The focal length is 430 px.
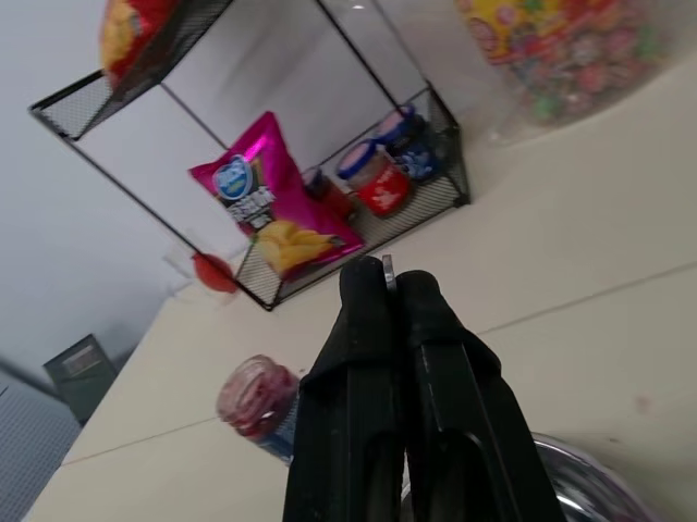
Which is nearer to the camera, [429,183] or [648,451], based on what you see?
[648,451]

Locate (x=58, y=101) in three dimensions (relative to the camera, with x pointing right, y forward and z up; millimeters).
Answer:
(-293, 435, 166)

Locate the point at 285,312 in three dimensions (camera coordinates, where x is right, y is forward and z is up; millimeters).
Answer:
(-71, 533, -63)

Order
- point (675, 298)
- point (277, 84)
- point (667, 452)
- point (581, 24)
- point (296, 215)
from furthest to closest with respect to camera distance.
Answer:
point (277, 84)
point (296, 215)
point (581, 24)
point (675, 298)
point (667, 452)

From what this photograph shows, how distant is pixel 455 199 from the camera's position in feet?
1.39

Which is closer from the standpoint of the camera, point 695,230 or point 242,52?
point 695,230

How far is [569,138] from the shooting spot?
1.261 feet

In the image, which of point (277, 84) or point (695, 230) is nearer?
point (695, 230)

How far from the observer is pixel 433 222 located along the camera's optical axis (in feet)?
1.44

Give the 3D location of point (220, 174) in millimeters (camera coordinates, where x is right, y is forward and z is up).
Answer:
(-140, 489, 101)

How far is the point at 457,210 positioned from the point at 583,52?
0.17 m

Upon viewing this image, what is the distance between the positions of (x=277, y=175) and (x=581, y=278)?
316 millimetres

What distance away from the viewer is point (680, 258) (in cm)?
23.9

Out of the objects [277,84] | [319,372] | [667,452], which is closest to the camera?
[319,372]

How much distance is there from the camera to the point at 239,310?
645 millimetres

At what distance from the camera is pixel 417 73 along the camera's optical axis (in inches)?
21.39

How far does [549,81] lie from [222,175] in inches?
13.58

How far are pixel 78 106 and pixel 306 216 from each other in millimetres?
267

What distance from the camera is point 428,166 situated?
0.48m

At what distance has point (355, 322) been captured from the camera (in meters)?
0.07

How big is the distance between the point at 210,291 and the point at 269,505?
1.363ft

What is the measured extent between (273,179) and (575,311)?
32.3 centimetres

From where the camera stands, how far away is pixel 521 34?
0.35 meters
